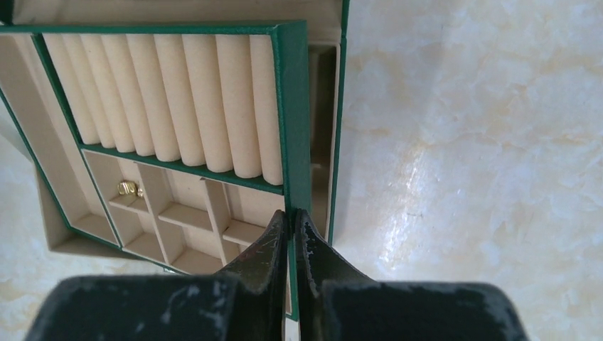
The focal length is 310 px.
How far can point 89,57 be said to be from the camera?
0.17 m

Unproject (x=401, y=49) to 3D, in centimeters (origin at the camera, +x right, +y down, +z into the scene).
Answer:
(7.6, -9.4, 23.3)

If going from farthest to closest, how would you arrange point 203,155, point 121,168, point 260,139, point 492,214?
point 492,214 > point 121,168 > point 203,155 > point 260,139

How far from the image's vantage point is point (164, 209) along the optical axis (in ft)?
0.66

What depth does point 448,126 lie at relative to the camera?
243 mm

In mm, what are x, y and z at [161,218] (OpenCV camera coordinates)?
(-91, 30, 199)

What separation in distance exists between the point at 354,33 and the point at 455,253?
20.5 centimetres

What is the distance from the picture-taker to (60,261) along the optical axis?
0.33 meters

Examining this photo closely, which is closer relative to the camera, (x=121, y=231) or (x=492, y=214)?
(x=121, y=231)

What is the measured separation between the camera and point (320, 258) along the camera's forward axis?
86 mm

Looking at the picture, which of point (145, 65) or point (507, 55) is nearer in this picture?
point (145, 65)

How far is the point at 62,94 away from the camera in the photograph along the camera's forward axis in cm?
19.1

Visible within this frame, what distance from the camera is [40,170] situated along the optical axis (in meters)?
0.22

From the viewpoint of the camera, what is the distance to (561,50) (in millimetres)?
220

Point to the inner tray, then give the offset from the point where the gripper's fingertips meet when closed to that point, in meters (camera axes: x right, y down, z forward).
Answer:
(290, 106), offset (-0.001, -0.048, -0.021)

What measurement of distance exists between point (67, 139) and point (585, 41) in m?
0.37

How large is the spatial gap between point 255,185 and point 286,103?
44mm

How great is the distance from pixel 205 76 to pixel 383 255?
0.22 metres
